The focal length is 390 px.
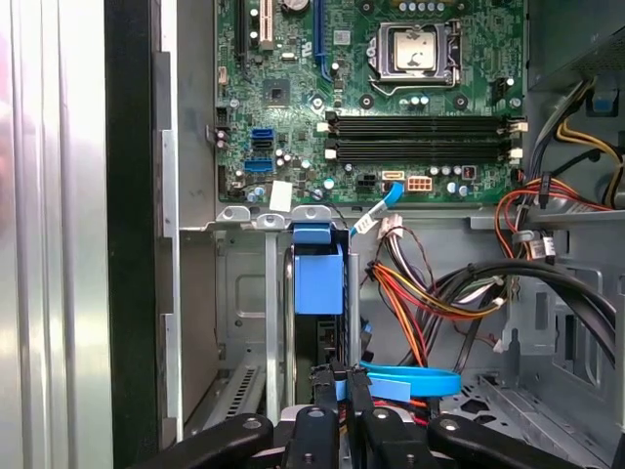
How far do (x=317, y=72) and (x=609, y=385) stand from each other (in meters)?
0.289

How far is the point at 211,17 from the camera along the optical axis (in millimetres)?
303

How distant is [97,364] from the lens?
0.335 m

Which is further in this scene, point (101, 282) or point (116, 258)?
point (101, 282)

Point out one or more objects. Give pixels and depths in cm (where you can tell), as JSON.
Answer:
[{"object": "flat blue data cable", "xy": [410, 379]}, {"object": "disk", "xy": [319, 278], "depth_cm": 17.2}]

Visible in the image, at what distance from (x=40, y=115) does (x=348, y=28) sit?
0.271 meters

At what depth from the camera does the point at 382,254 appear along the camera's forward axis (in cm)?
32.0

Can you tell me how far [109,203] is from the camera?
15.5cm

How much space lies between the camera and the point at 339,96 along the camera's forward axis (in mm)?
309

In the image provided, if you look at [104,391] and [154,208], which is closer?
[154,208]

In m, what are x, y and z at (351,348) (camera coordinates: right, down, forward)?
(0.018, 0.051, 0.182)

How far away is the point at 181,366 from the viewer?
0.541 feet

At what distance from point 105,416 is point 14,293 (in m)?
0.134

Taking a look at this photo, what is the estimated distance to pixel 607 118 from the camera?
318mm

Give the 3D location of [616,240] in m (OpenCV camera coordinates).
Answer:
(0.170, 0.001, 0.213)

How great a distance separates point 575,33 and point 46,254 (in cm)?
44.4

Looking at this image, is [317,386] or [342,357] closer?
[317,386]

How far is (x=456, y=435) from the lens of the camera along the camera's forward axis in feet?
0.325
